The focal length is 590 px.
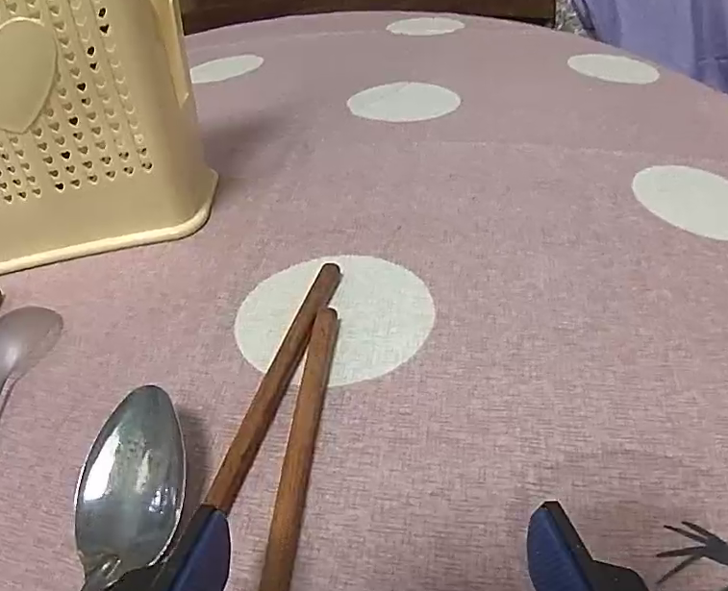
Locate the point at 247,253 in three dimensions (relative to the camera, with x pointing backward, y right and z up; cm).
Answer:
(-24.7, -4.9, 1.8)

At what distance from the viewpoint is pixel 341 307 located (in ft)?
0.699

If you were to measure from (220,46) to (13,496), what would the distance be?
0.486 metres

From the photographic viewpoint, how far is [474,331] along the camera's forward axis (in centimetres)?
19.7

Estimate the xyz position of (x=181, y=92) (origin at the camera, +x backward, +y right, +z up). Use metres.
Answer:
(-0.250, -0.083, 0.094)

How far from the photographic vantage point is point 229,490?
0.154 m

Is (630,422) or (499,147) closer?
(630,422)

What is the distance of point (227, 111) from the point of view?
38.4cm

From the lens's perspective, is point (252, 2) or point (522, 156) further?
point (252, 2)

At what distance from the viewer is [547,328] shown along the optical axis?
19.5 centimetres

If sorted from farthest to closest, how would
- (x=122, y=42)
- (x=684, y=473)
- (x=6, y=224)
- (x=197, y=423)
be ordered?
(x=6, y=224)
(x=122, y=42)
(x=197, y=423)
(x=684, y=473)

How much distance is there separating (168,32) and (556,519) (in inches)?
9.32

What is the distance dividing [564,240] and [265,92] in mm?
259

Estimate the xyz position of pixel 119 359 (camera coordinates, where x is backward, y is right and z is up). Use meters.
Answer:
(-0.204, -0.090, -0.022)

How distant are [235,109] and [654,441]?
0.335 metres

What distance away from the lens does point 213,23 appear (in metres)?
0.748

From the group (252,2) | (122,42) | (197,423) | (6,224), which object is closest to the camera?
(197,423)

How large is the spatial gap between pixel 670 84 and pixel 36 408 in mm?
441

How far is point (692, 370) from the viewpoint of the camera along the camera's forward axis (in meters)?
0.173

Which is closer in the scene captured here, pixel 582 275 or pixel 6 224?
pixel 582 275

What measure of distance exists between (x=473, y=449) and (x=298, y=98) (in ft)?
0.978

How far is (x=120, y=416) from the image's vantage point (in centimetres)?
15.4

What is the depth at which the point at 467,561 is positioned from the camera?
13.4 centimetres
